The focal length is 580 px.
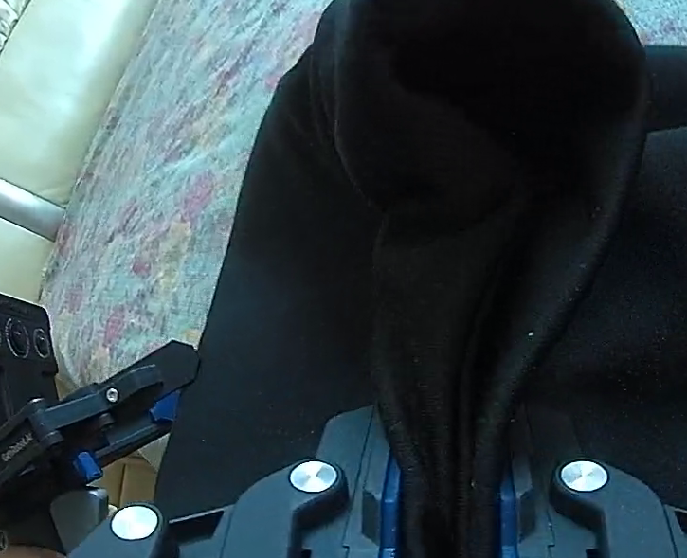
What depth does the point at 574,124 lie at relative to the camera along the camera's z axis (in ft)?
0.36

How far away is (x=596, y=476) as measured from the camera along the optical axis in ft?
0.25

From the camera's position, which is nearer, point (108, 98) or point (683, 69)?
point (683, 69)

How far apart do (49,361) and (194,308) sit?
15.4 cm

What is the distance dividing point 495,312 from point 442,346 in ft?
0.04

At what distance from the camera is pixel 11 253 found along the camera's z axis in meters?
0.99

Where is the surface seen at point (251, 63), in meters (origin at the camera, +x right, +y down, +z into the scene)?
(-0.086, -0.186, 0.488)

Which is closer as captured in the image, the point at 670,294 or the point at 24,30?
the point at 670,294

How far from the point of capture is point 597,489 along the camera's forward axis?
2.92 inches

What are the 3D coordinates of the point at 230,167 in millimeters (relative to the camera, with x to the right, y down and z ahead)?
(-89, -84, 442)

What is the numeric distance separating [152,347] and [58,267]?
0.65 meters

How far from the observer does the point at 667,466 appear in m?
0.12

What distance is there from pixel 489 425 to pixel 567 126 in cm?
6.2

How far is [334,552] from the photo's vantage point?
74 mm

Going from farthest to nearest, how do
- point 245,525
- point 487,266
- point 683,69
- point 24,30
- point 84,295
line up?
point 24,30, point 84,295, point 683,69, point 487,266, point 245,525

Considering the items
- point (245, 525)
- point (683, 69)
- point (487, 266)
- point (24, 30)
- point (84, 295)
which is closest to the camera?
point (245, 525)

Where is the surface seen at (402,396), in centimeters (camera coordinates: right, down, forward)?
(1.0, 2.0, 9.9)

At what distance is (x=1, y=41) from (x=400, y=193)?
1.25 metres

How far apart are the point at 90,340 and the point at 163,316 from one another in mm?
247

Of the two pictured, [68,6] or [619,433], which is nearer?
[619,433]

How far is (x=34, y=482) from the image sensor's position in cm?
21.1

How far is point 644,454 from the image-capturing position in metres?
0.12

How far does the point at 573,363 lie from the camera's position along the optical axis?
0.14 metres
